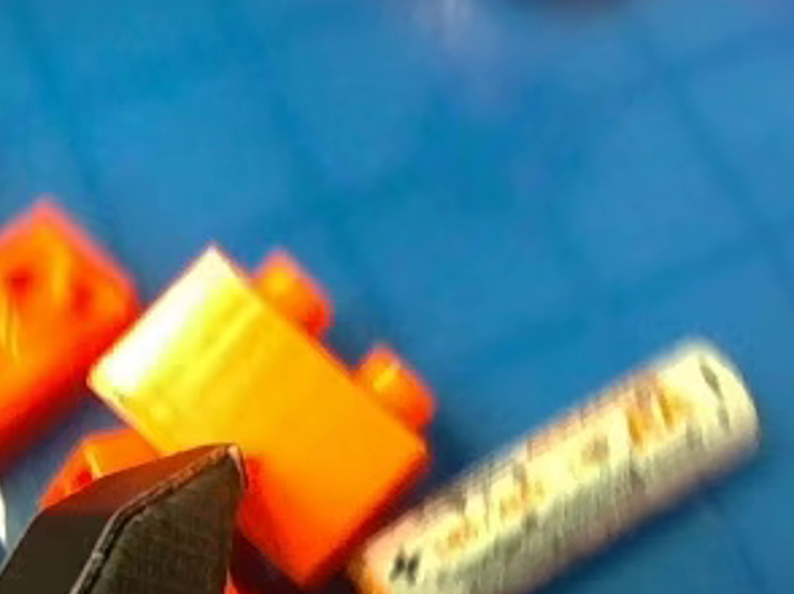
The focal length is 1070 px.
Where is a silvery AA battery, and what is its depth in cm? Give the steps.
Position in the image: (533, 508)
Edge pixels: (520, 444), (587, 552)
Apparent span = √((587 - 520)² + (552 - 444)²) = 127 px
Physical span ≈ 1.4 cm
Distance from the camera = focal length × physical span / apparent span = 1070 × 1.4 / 127 = 11.8 cm
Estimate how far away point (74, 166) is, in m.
0.128
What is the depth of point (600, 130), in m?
0.142
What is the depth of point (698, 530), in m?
0.124
